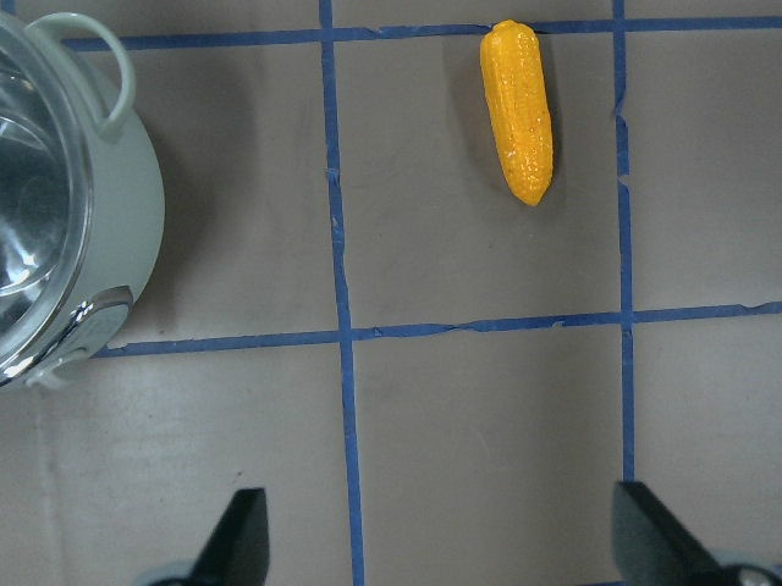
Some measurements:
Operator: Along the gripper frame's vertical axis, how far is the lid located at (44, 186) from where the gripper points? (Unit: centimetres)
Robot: Move 11.1cm up.
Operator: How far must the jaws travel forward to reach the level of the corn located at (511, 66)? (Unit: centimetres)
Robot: Still 27.3cm.
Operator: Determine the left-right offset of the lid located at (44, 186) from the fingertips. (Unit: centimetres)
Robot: Just about 25.4cm left.
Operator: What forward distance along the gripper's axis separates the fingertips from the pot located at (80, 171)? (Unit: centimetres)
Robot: 16.5cm in the pointing direction.
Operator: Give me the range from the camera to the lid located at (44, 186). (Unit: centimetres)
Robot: Approximately 38.9cm.
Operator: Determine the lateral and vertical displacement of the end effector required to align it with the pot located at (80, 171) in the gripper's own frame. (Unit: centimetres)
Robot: Go 18.7cm left and 11.2cm up.
